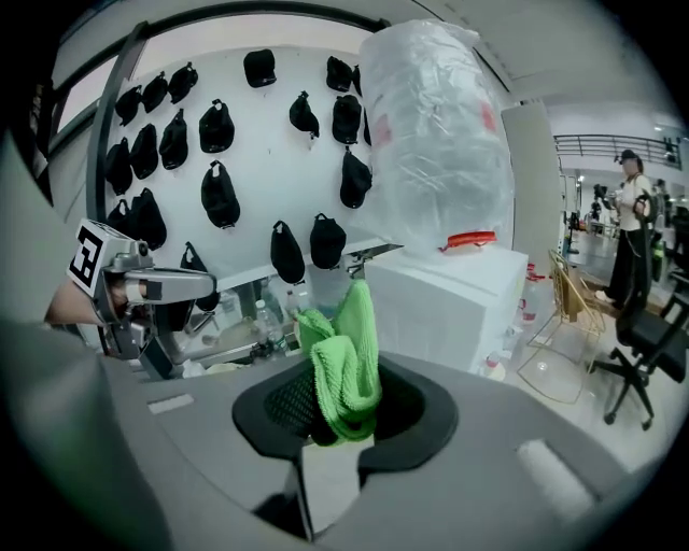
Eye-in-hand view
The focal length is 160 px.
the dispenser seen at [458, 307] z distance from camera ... 18.6 cm
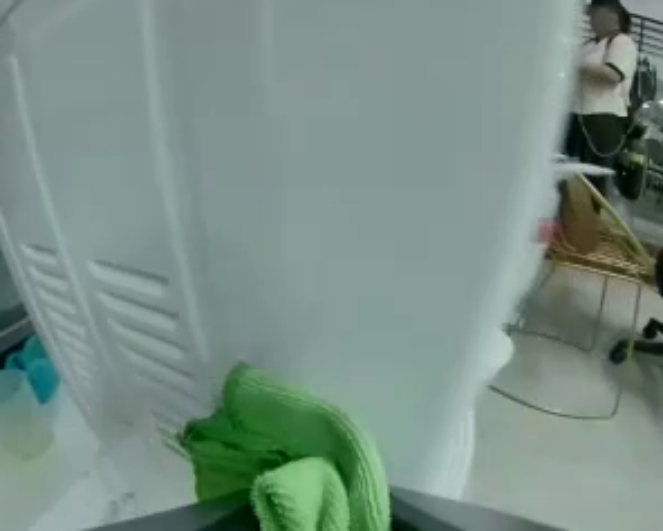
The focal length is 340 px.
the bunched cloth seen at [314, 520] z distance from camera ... 7.1 cm
